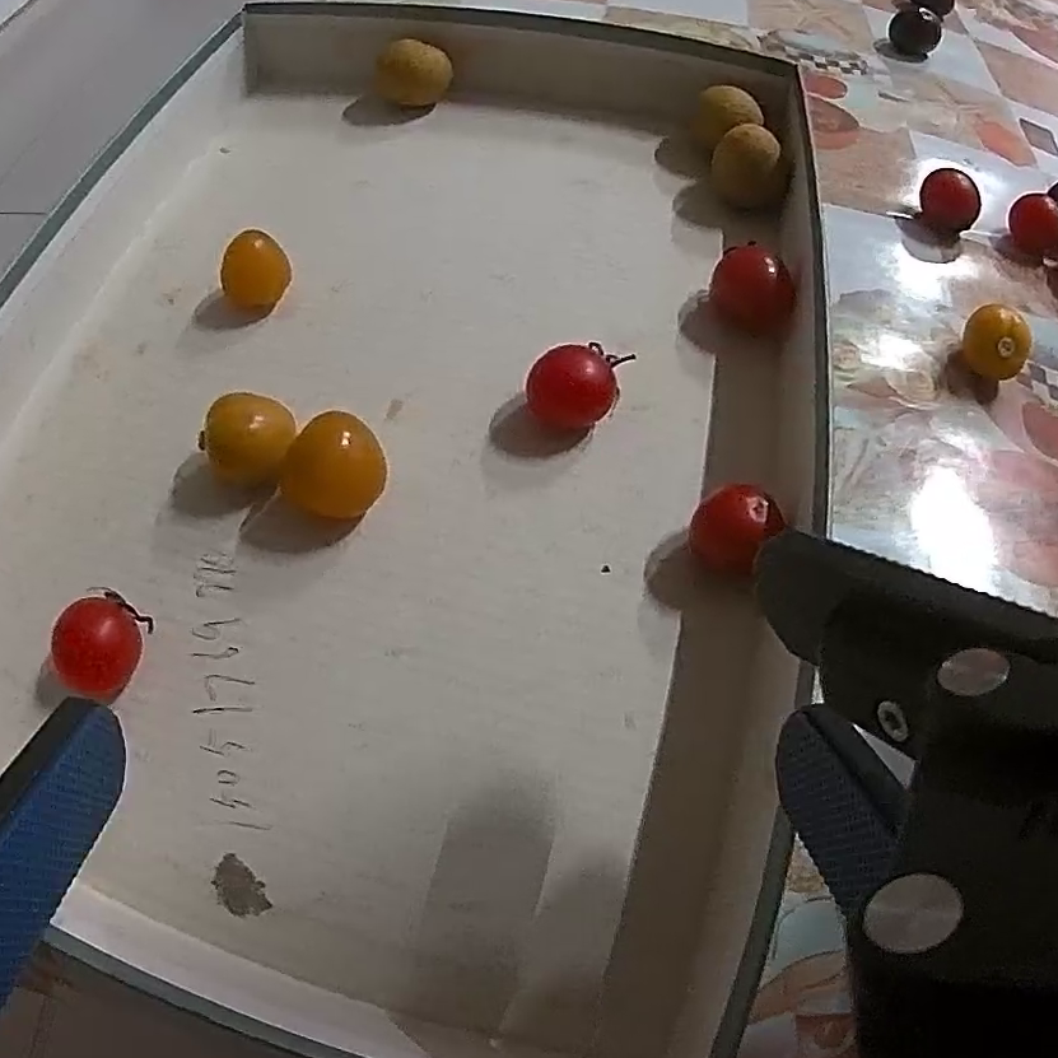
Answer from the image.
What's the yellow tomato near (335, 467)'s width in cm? 2.2
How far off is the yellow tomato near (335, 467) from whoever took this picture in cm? 16.1
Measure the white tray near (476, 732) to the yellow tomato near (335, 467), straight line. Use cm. 6.1
